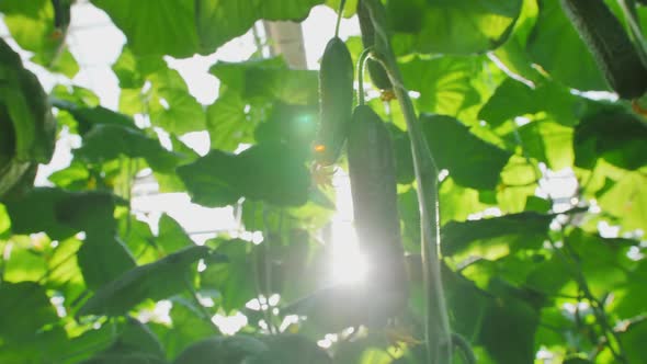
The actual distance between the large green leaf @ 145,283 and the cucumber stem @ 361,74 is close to 448 mm.
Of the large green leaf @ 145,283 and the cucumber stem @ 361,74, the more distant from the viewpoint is the large green leaf.
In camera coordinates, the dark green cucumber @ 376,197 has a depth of 613 mm.
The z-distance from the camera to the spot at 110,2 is 805 mm.
